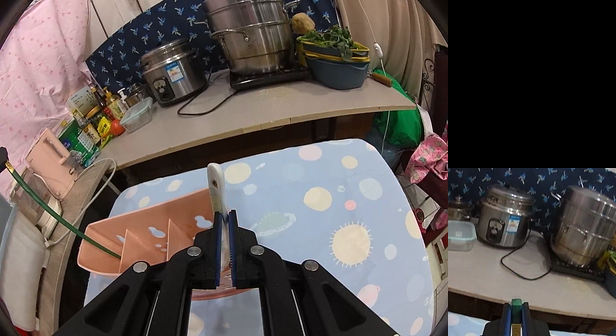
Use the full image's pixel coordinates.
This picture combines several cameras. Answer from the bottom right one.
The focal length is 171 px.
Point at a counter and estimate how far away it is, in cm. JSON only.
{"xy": [487, 277], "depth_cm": 59.1}
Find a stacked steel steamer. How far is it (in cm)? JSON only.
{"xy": [585, 227], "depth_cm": 62.3}
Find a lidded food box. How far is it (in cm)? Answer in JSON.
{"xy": [457, 231], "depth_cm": 67.6}
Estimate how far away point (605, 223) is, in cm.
60.1
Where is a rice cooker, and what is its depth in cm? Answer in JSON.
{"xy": [506, 216], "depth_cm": 68.7}
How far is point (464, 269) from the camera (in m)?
0.59
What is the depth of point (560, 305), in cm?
55.5
